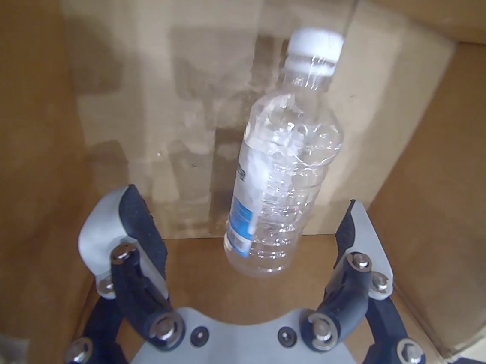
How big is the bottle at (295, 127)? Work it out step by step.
Actual span ≈ 17.1 cm
Edge pixels: (253, 276), (324, 30)
Span in the image = √((324 - 253)² + (276 - 30)²) = 256 px
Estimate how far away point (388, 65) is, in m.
0.159
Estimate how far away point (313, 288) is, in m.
0.195
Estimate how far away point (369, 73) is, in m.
0.161
